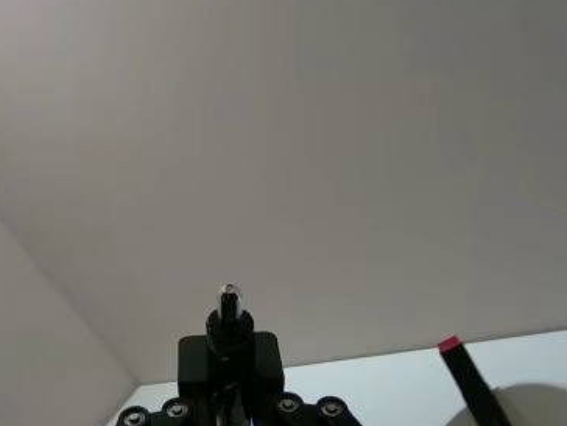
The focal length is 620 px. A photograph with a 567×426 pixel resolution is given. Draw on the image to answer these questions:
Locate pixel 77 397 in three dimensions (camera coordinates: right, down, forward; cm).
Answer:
(-31.9, 28.4, 93.8)

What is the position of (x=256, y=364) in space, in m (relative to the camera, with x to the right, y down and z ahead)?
(-0.007, 0.039, 0.162)

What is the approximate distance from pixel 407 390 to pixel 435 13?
0.358m

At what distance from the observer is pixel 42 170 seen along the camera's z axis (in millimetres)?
829

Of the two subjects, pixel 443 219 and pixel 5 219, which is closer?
pixel 443 219

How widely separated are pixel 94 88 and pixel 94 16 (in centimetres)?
9.4

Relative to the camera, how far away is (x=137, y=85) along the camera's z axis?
62.0cm

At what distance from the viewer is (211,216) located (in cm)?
69.9

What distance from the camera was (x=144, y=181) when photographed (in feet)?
2.365

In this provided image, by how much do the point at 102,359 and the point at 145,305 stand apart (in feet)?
0.468

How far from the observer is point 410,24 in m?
0.442

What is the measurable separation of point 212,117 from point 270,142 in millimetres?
65

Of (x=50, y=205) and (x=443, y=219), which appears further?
(x=50, y=205)

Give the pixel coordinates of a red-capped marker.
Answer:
[493,423]

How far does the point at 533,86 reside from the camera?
1.410 feet

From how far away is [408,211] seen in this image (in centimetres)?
55.5

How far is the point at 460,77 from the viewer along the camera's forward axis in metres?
0.450

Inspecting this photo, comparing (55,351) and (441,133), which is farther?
(55,351)
